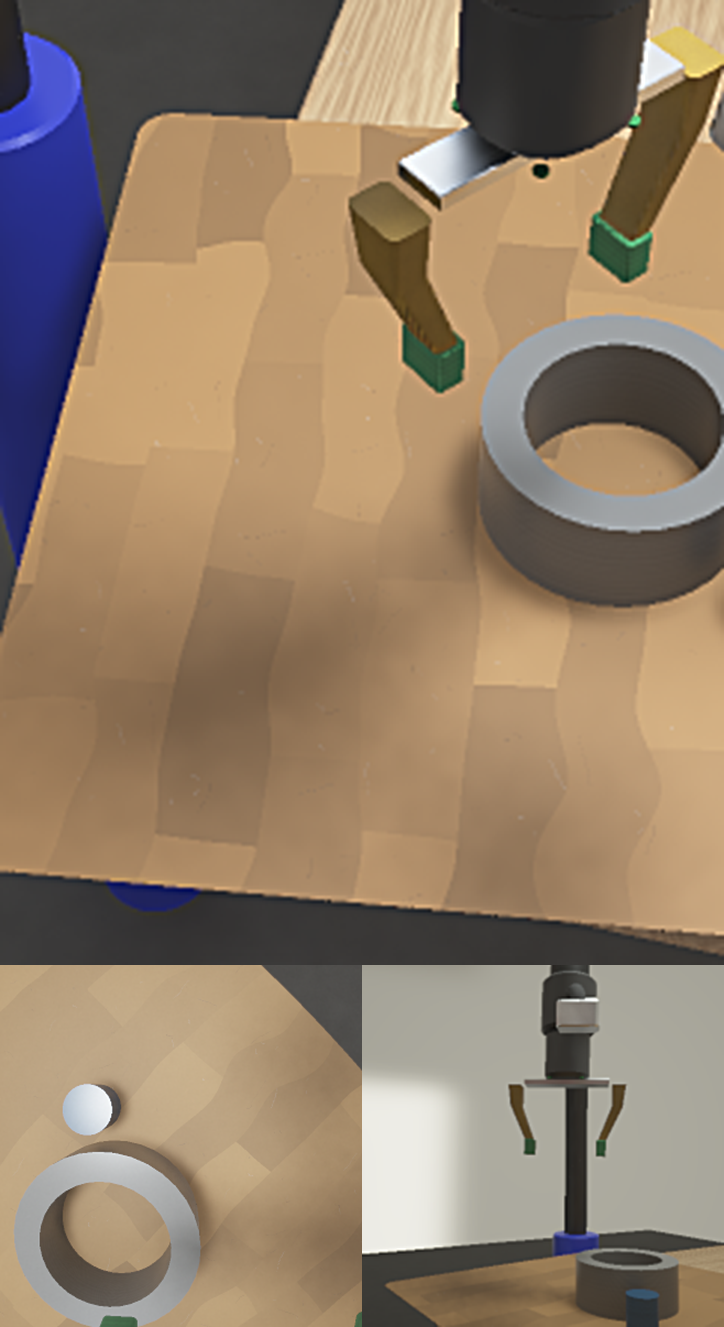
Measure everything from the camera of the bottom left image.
Need the closer of the cylinder near (x=92, y=1108) and pixel (x=313, y=987) to the camera. Answer: the cylinder near (x=92, y=1108)
Using depth, how far is pixel (x=243, y=1178) from the cylinder near (x=92, y=1108), in cm? Roughly is fine. Don't use digits. Answer: eleven centimetres
Can you tell me whether pixel (x=329, y=992) or pixel (x=361, y=1272) is closer to the camera? Answer: pixel (x=361, y=1272)
In the actual world, pixel (x=240, y=1160) is how far from pixel (x=313, y=987), in cm? Roughly is fine. Don't use digits. Answer: eighty-six centimetres
